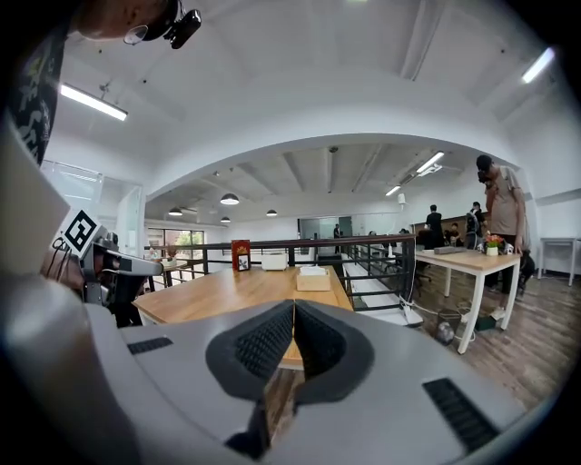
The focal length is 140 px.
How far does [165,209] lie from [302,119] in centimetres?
683.5

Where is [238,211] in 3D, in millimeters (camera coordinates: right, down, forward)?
(-2646, -1063, 6442)

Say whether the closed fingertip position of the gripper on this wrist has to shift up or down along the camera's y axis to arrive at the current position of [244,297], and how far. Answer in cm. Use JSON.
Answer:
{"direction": "down", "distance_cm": 25.9}

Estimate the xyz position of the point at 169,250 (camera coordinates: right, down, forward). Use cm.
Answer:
(-172.5, 24.5, 154.1)

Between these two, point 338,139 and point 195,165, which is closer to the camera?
point 338,139

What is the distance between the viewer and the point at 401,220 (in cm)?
472.3

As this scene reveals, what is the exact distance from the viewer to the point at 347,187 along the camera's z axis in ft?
17.746

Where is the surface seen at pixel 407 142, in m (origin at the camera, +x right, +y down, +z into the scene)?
(1.440, -1.137, 1.229)

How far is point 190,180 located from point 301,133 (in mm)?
2098

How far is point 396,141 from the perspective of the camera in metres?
1.261

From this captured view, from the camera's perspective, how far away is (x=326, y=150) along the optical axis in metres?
3.551

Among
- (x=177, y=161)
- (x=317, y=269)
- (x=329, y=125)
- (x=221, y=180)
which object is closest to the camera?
(x=317, y=269)

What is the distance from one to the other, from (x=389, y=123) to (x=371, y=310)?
216.9 cm

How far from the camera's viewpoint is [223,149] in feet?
5.592

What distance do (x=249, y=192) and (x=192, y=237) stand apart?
11.998ft

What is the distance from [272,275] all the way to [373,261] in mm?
995

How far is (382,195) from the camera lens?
5072mm

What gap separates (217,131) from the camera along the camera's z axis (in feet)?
5.907

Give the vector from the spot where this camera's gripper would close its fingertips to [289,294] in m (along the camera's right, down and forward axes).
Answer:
(-0.008, 0.249, 0.528)

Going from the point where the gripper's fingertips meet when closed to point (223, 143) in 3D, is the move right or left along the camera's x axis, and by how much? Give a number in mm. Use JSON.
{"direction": "left", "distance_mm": 1022}

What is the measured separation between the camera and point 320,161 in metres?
4.381

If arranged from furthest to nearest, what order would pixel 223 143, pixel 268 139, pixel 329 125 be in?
pixel 223 143, pixel 268 139, pixel 329 125

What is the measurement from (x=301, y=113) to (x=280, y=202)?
464.7 cm

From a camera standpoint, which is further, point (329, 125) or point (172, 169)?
point (172, 169)

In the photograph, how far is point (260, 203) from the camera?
6235 millimetres

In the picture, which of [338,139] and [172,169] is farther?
[172,169]

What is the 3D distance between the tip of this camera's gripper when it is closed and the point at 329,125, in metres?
1.867
